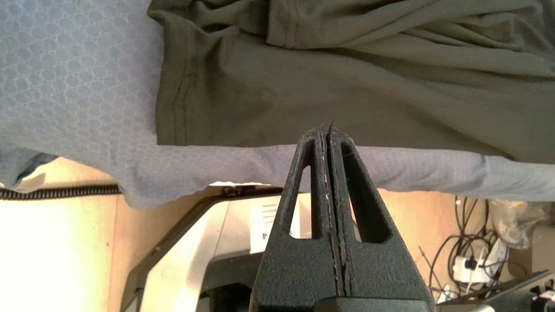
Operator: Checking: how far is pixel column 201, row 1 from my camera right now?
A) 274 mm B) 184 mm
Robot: B) 184 mm
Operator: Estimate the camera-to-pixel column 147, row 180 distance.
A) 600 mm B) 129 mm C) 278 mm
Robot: C) 278 mm
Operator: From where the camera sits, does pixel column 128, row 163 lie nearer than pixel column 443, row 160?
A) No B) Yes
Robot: B) Yes
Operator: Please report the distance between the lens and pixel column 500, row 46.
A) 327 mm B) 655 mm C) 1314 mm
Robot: A) 327 mm
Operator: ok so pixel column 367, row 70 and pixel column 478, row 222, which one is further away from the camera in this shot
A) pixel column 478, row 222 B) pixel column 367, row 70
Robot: A) pixel column 478, row 222
